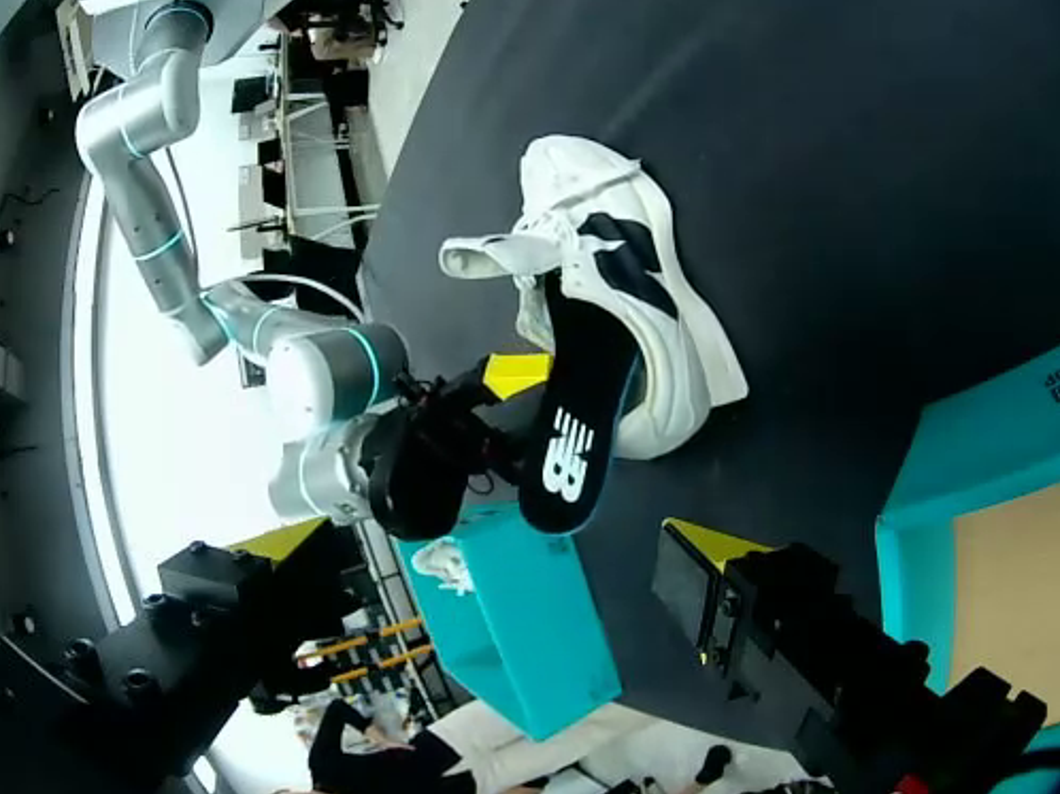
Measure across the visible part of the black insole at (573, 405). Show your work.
Actual size ≈ 5.1 cm
Opposite edges: (541, 401), (623, 412)
Size in pixels = √((623 - 541)² + (412 - 401)²) = 83 px
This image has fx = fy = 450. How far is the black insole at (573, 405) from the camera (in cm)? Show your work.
Distance = focal length × actual size / size in pixels = 450 × 5.1 / 83 = 27.7 cm
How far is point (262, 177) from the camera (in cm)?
301.5
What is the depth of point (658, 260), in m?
0.309
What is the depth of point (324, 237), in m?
3.457
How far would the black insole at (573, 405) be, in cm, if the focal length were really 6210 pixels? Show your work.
Distance = focal length × actual size / size in pixels = 6210 × 5.1 / 83 = 381.6 cm
